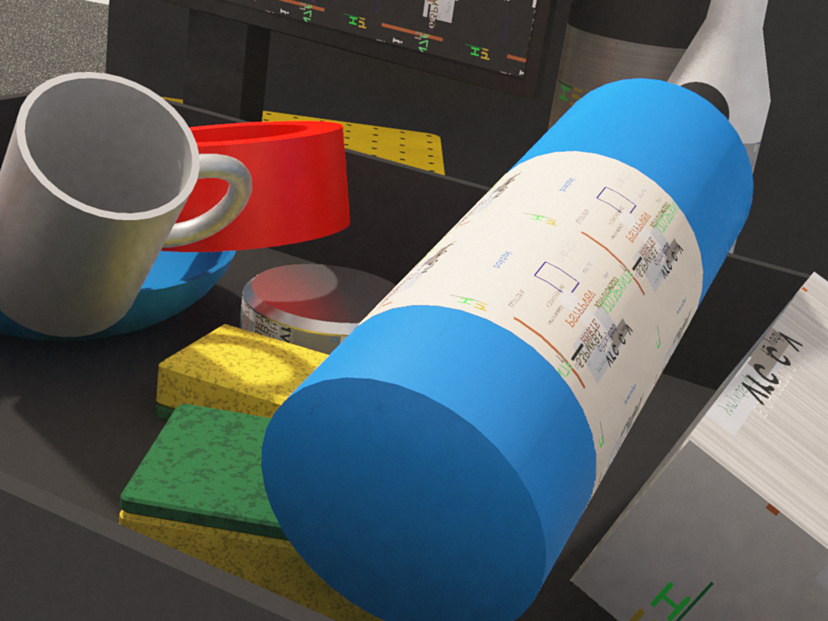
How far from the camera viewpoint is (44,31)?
4702 mm

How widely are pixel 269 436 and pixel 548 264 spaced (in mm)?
98

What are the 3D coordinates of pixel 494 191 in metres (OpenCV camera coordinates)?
(0.028, -0.042, 0.431)

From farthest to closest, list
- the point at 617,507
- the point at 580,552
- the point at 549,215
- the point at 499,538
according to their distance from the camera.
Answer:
the point at 617,507 > the point at 580,552 > the point at 549,215 > the point at 499,538

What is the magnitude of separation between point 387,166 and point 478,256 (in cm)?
33.5

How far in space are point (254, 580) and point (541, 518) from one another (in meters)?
0.123

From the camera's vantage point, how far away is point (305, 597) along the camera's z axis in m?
0.401

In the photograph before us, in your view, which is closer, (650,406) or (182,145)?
(182,145)

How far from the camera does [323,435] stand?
33.9 centimetres

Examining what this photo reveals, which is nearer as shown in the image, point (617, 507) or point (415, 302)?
point (415, 302)

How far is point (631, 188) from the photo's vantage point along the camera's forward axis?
421mm

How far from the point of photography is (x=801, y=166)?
1.104 m

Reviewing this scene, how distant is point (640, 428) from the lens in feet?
1.938

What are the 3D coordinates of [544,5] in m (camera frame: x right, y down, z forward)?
(0.075, -0.175, 0.707)

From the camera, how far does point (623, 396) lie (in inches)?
14.57

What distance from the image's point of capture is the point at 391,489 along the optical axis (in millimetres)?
337

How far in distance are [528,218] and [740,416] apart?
96 millimetres
